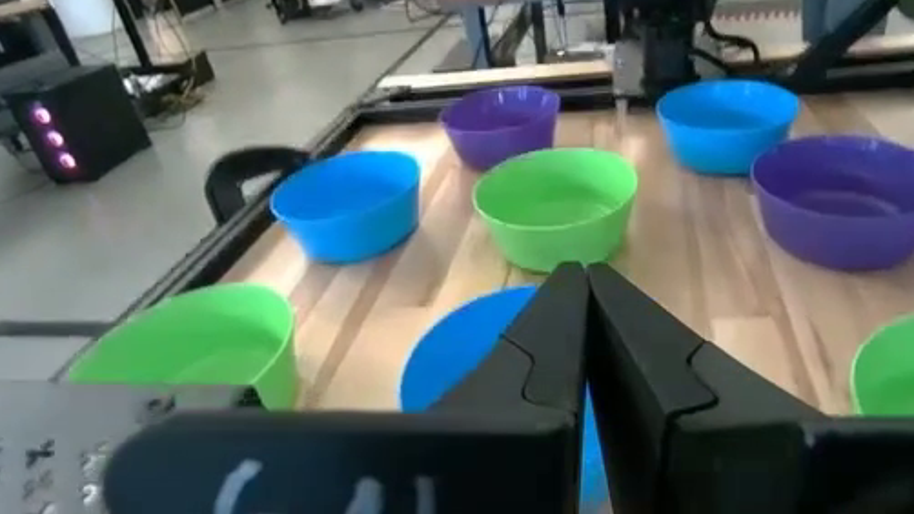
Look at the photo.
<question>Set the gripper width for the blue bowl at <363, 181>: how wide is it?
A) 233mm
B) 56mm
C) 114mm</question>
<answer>C</answer>
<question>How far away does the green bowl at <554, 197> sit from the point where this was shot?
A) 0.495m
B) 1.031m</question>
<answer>A</answer>
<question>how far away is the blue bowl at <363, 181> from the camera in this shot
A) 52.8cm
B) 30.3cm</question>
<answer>A</answer>
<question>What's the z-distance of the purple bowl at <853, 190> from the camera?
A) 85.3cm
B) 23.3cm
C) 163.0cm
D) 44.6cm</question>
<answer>D</answer>
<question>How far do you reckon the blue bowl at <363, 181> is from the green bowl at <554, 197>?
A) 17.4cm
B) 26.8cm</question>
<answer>A</answer>
